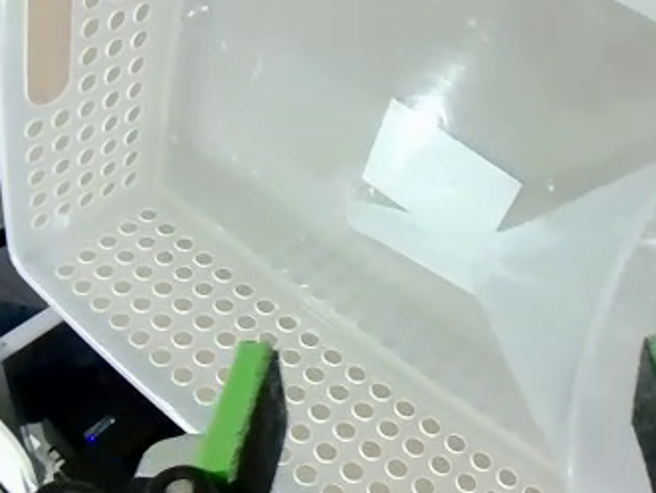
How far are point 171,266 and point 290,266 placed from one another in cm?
5.2

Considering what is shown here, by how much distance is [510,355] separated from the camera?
0.236 metres

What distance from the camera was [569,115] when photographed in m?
0.189

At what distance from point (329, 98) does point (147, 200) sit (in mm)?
120

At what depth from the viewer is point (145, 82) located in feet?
0.927

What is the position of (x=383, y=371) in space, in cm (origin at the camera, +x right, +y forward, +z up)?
(2.1, 28.3, -5.0)

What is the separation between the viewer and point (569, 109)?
0.188 metres

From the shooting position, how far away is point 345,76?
23.3cm

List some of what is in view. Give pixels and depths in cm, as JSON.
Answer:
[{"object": "paper slip", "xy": [438, 181], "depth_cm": 22.9}]

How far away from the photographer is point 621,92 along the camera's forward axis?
176 millimetres

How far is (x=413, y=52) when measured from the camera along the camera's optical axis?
0.212 m

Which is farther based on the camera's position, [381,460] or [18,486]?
[18,486]

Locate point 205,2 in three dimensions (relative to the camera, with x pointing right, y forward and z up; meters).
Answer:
(-0.049, 0.259, 0.091)

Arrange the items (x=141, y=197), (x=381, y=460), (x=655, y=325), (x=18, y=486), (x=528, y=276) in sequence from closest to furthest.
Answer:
(x=655, y=325), (x=528, y=276), (x=381, y=460), (x=141, y=197), (x=18, y=486)

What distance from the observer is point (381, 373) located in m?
0.282

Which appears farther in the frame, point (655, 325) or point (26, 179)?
point (26, 179)

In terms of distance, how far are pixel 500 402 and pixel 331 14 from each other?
15.3 cm

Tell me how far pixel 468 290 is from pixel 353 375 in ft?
0.212
